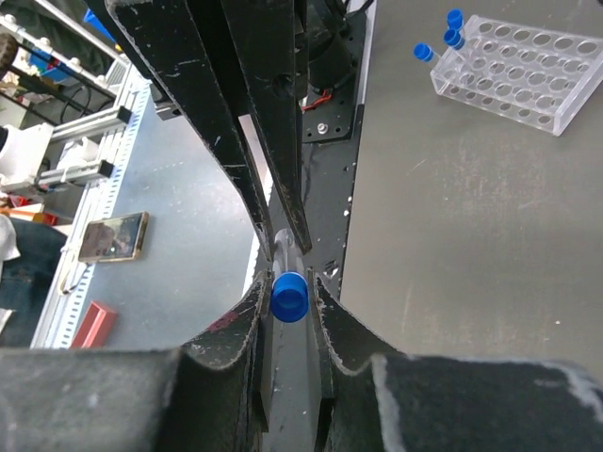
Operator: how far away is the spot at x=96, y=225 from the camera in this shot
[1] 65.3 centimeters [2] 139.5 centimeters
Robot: [1] 65.3 centimeters
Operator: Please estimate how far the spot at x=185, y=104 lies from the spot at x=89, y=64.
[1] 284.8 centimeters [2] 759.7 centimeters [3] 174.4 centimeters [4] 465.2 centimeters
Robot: [1] 284.8 centimeters
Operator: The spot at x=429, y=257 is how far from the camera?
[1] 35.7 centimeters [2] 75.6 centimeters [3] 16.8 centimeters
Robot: [1] 35.7 centimeters
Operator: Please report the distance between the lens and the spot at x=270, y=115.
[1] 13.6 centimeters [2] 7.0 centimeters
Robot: [1] 13.6 centimeters
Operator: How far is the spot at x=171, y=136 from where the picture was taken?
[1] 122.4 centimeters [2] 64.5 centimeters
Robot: [2] 64.5 centimeters
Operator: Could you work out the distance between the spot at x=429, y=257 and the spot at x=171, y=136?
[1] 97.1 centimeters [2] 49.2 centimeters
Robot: [2] 49.2 centimeters
